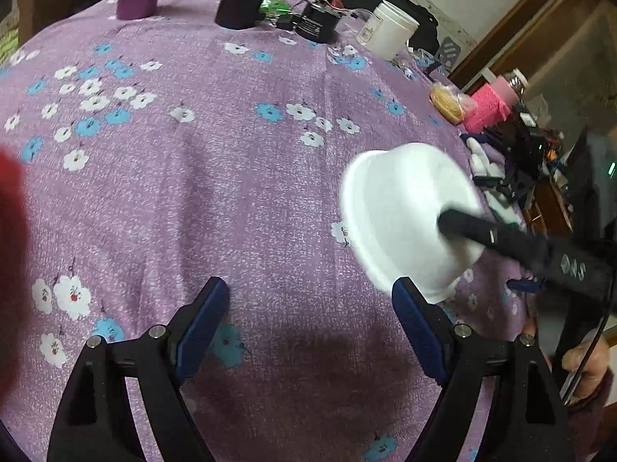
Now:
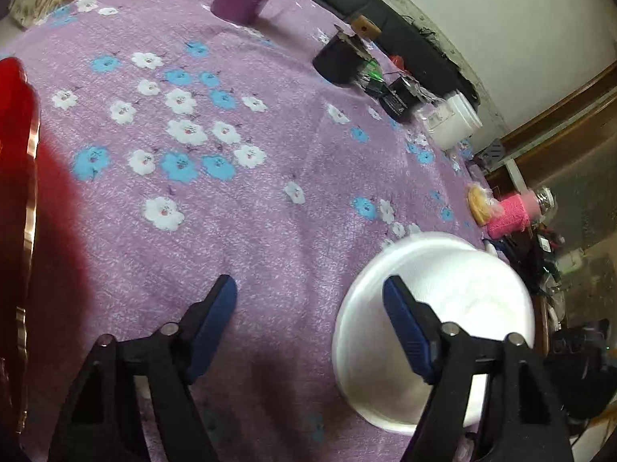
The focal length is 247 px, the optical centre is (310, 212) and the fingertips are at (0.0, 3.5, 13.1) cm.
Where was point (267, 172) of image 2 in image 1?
[155, 105]
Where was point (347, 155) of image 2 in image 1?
[247, 74]
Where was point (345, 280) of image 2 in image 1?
[244, 176]
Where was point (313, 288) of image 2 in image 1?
[207, 186]
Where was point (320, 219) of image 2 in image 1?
[213, 127]
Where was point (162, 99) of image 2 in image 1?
[77, 91]
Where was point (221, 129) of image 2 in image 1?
[120, 92]
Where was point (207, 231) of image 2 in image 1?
[105, 161]
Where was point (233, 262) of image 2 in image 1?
[125, 178]
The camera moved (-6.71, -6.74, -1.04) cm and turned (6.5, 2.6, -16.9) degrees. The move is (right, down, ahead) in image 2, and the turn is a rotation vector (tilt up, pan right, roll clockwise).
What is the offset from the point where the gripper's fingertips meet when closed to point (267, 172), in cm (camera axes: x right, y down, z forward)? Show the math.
Match in image 1: (155, 105)
Lens distortion: too large to triangulate
Depth by eye ≈ 16.5 cm
Right of the camera = (x - centre x) · depth / focal length = (267 - 310) · 16.5 / 247 = -2.9 cm
Down from the camera = (y - centre y) · depth / focal length = (172 - 212) · 16.5 / 247 = -2.7 cm
Offset = (right, down, depth) - fingertips = (-2.9, -2.7, 16.5) - (0.0, 3.5, 13.1) = (-2.9, -6.2, 3.4) cm
Would closing now pinch that exact spot? no
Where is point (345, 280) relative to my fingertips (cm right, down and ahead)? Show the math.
Match in image 1: (244, 176)
Lens distortion: small
Without the rotation = (244, 176) rotated by (-6.5, -2.6, 16.9) degrees = (242, 184)
Disparity in x = 242 - 345 = -103 px
Pixels from centre = 242 - 310 = -68 px
Depth = (focal length · move right - pixels from centre · move ahead) / disparity = (247 · (-6.71) - (-68) · (-1.04)) / (-103) = (-1657.37 - 70.72) / (-103) = -1728.09 / (-103) = 16.8 cm
Right of the camera = (x - centre x) · depth / focal length = (345 - 310) · 16.8 / 247 = 2.4 cm
Down from the camera = (y - centre y) · depth / focal length = (280 - 212) · 16.8 / 247 = 4.6 cm
Offset = (right, down, depth) - fingertips = (2.4, 4.6, 16.8) - (0.0, 3.5, 13.1) = (2.4, 1.1, 3.7) cm
Would closing now pinch that exact spot? no
